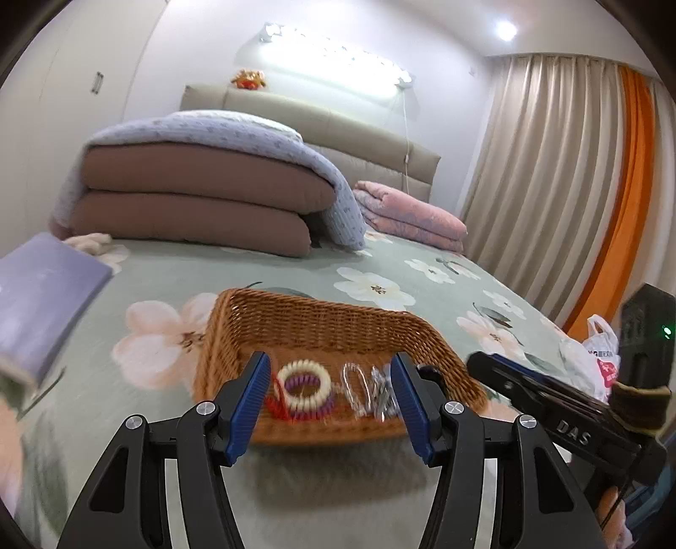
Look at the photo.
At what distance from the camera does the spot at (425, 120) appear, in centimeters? 172.8 cm
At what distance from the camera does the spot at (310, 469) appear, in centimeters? 18.6 cm
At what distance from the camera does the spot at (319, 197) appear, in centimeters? 60.3 cm
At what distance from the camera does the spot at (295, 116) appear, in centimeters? 135.5 cm
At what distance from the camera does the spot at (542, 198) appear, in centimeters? 130.9 cm
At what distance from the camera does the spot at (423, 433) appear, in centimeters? 7.0 cm
